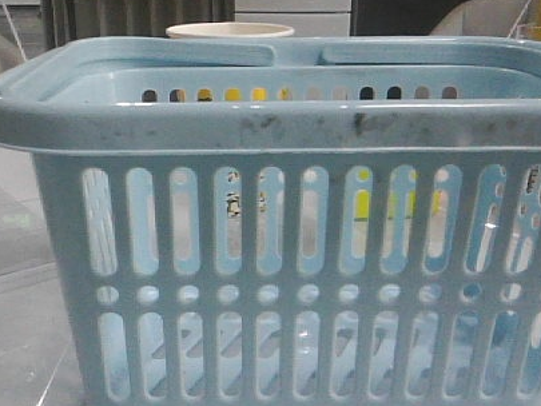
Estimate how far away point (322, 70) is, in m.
0.458
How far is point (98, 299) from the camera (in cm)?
31.3
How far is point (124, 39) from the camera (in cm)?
44.9
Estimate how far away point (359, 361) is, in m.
0.328
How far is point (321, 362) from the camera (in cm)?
32.9
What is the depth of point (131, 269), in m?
0.304
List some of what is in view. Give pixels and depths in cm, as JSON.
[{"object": "grey sofa chair", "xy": [498, 14], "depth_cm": 162.6}]
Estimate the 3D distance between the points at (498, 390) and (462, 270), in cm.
7.7
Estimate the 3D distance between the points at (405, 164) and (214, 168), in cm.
8.1
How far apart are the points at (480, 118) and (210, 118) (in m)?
0.105
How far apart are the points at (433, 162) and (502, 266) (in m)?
0.066
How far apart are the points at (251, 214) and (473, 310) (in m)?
0.118
